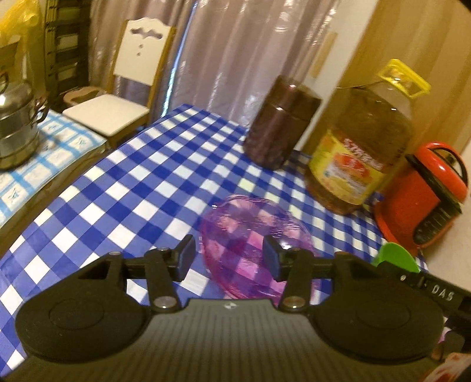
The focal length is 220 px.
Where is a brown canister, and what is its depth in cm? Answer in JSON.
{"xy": [280, 123], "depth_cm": 43.8}
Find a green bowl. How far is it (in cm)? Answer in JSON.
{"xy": [394, 256], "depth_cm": 32.4}
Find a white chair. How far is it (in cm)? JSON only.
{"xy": [129, 73], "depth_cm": 114.1}
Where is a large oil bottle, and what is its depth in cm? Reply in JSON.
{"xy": [362, 147], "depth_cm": 36.2}
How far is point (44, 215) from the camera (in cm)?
22.0
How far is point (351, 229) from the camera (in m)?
0.443
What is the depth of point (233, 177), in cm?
43.2
